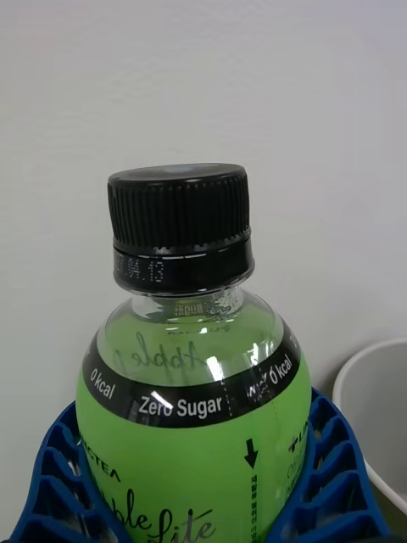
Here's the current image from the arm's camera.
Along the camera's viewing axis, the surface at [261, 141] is 22.0 cm out.
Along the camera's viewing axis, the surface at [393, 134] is 27.2 cm out.
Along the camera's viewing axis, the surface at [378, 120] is 26.0 cm out.
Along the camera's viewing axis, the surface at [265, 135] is 22.0 cm out.
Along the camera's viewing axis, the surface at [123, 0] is 18.1 cm out.
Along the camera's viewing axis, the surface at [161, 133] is 19.6 cm out.
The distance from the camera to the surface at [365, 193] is 27.7 cm.
